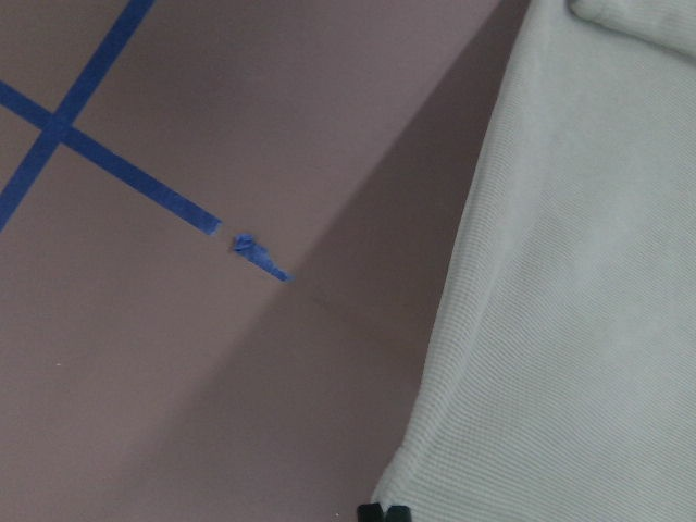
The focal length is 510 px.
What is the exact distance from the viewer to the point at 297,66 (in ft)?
0.870

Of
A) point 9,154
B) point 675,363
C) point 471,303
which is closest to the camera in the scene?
point 471,303

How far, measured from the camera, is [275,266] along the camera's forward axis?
27.1cm

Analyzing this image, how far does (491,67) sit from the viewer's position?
0.916 ft

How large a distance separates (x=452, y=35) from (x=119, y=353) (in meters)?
0.246

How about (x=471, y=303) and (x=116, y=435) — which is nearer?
(x=471, y=303)

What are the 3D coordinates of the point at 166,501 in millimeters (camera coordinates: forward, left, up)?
(271, 97, -128)

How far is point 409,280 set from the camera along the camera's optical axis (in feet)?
0.924

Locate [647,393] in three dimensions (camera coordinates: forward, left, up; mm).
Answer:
(275, -163, -70)

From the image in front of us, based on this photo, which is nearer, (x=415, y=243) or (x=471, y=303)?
(x=471, y=303)

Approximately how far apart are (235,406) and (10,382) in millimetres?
114

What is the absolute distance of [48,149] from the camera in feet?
0.825

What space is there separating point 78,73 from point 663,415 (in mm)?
356

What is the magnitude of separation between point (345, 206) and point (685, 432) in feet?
0.742

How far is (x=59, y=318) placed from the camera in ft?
0.845

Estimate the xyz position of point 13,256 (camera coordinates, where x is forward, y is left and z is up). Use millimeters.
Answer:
(252, 168, 4)

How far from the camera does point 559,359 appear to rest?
25.8 cm

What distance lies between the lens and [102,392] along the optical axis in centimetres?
26.3

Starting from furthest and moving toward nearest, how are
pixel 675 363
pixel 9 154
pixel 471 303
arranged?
1. pixel 675 363
2. pixel 9 154
3. pixel 471 303

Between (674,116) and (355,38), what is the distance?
0.625 feet

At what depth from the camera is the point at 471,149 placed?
0.281 meters

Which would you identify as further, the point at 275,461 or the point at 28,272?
the point at 275,461

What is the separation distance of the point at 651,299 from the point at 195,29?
11.24 inches
